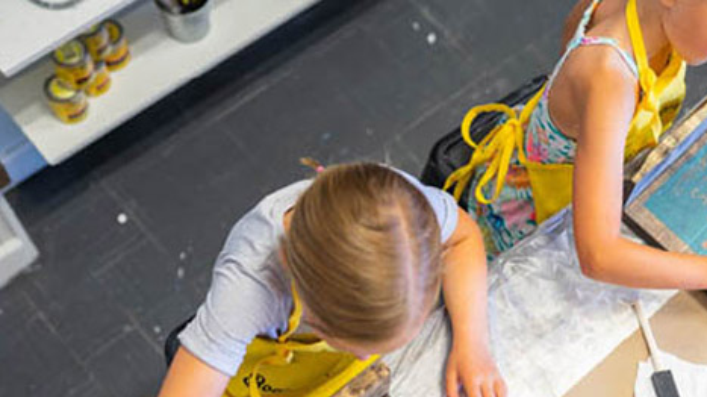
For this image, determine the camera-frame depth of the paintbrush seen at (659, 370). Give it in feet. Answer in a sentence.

The distance from the camera to the paintbrush seen at (659, 370) is 6 ft.

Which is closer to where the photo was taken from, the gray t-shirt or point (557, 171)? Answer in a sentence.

The gray t-shirt and point (557, 171) differ in depth, and the closer of them is the gray t-shirt.

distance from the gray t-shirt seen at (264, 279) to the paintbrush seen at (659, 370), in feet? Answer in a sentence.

The gray t-shirt seen at (264, 279) and the paintbrush seen at (659, 370) are 2 ft apart.

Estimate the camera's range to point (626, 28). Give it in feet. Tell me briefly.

From the lens, point (626, 28) is about 6 ft away.

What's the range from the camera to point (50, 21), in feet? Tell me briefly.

The camera is separated from point (50, 21) by 7 ft.

